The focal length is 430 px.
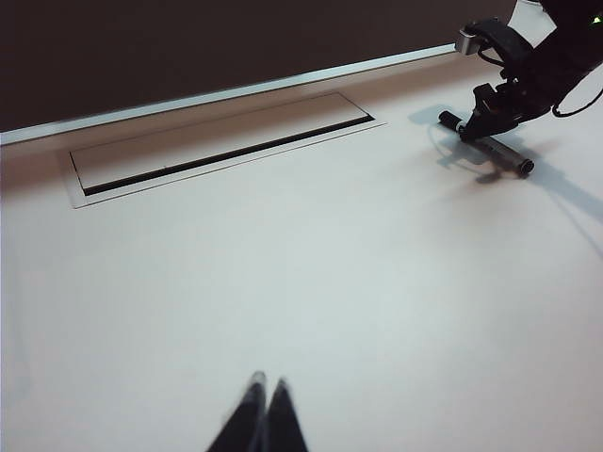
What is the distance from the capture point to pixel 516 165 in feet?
1.682

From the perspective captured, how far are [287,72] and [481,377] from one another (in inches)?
18.96

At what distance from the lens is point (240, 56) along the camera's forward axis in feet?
1.853

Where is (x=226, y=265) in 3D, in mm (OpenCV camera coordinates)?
(-74, 34, 380)

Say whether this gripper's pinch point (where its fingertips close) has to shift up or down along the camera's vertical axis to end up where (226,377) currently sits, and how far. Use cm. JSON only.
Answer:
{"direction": "down", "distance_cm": 6.8}

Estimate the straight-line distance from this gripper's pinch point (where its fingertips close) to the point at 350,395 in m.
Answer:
0.219

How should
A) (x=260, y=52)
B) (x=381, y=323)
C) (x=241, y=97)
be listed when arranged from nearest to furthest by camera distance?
1. (x=381, y=323)
2. (x=260, y=52)
3. (x=241, y=97)

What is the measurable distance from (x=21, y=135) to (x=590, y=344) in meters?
0.611

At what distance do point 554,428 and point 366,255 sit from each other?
191mm

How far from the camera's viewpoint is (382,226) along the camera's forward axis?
0.429 m

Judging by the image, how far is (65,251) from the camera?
0.382 m

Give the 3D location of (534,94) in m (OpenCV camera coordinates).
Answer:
(0.243, -0.143, 0.465)

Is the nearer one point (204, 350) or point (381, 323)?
point (204, 350)

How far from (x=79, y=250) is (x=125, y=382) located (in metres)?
0.146

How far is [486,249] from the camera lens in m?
0.413

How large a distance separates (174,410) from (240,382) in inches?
1.79

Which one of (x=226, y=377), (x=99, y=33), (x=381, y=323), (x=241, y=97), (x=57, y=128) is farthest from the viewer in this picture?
(x=241, y=97)

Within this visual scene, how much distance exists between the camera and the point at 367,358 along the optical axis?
318 mm

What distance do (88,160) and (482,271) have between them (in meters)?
0.435

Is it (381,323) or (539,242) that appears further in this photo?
(539,242)

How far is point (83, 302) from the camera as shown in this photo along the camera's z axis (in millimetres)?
343

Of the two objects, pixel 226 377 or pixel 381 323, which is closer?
pixel 226 377

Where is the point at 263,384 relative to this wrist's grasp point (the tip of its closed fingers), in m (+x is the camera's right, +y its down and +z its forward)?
(-0.023, 0.072, 0.204)

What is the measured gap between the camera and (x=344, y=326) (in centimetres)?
33.8

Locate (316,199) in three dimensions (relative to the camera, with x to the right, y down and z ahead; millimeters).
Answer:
(7, -30, 456)

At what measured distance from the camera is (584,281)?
38.8 centimetres

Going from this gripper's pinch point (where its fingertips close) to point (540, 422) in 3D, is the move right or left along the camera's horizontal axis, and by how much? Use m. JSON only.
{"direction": "right", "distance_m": 0.165}
